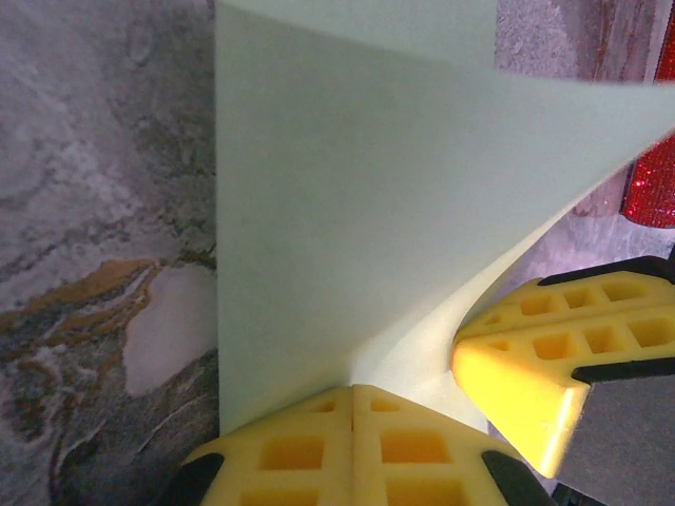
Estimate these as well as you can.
Is the spot at pixel (397,88) at less than 17 centimetres from the camera? (Y/N)
Y
Estimate the distance between the camera and the paper at (348,211).
Depth: 7.8 centimetres.
Compare the depth of the red tube at (654,179) and the spot at pixel (178,449). Which is farther?
The red tube at (654,179) is farther.
